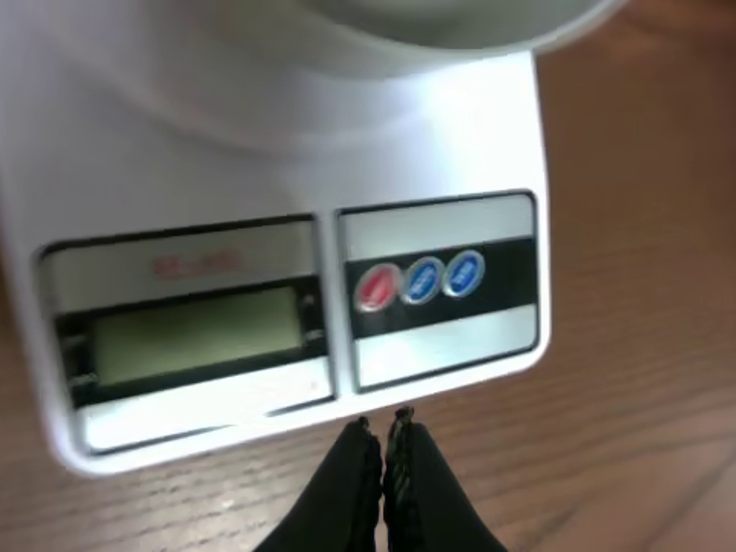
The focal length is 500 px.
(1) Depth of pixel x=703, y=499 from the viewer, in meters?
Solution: Maybe 0.220m.
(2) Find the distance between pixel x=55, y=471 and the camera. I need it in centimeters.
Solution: Its depth is about 14.0cm.
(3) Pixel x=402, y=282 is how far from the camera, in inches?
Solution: 5.9in, roughly.
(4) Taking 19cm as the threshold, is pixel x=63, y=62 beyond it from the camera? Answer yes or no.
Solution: no
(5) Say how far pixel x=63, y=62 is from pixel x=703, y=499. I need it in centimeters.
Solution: Estimated: 29.0cm.
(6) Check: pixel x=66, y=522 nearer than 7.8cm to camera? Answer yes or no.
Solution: no
